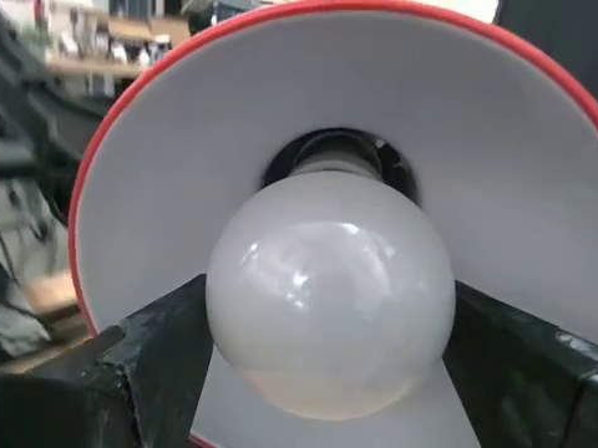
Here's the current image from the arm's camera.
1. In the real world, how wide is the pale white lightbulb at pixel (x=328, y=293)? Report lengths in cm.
about 5.3 cm
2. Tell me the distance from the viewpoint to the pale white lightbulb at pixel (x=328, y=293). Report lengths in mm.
about 78 mm
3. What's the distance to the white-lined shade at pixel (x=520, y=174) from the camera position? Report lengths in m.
about 0.103 m
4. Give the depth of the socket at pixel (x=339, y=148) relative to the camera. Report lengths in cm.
about 11.5 cm
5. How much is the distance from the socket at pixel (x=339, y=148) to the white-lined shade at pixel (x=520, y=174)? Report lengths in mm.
about 48 mm
